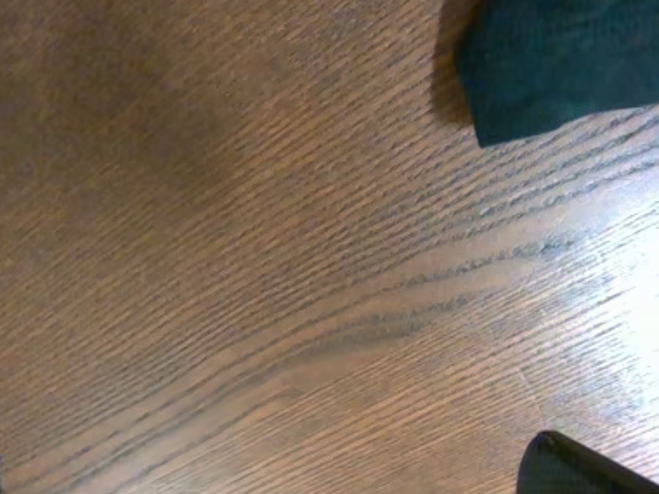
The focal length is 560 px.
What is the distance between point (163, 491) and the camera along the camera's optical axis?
20.4 cm

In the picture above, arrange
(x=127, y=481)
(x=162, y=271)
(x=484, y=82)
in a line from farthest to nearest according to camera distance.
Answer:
1. (x=127, y=481)
2. (x=162, y=271)
3. (x=484, y=82)

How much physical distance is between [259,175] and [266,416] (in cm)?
8.5

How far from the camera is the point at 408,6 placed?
6.08 inches

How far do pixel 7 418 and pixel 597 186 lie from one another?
0.21 metres

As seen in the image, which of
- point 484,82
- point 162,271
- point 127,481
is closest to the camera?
point 484,82

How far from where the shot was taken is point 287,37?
15.6 centimetres

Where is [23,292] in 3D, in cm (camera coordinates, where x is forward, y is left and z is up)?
(17.9, 10.4, -1.5)

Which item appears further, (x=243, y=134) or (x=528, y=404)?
(x=528, y=404)

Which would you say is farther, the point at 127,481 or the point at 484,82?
the point at 127,481

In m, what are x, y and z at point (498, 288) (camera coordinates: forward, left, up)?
(0.180, -0.051, -0.013)

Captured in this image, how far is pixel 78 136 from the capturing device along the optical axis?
16.3cm

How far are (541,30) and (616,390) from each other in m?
0.12

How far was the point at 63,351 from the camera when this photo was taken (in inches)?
7.32

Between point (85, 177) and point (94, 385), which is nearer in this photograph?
point (85, 177)

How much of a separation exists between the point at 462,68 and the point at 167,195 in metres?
0.09

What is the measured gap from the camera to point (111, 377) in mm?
189

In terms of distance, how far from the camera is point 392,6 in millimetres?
154

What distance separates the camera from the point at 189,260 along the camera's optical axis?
17.6 centimetres

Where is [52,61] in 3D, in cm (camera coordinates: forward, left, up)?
(15.6, 8.1, 5.5)

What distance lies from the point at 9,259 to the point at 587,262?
7.16 inches

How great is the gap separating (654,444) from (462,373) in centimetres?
6.8

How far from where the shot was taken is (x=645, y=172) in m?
0.17
